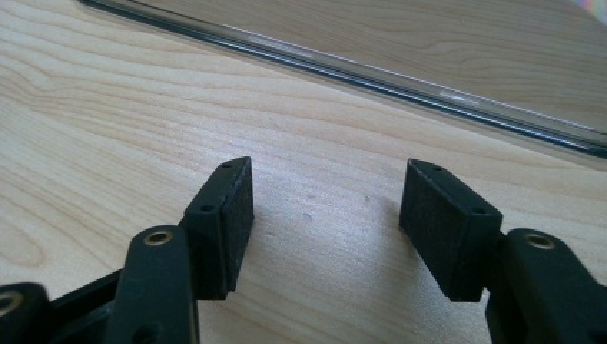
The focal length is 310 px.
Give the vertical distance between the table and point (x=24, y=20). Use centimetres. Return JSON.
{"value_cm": 0.0}
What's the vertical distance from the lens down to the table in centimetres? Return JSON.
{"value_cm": 10.1}
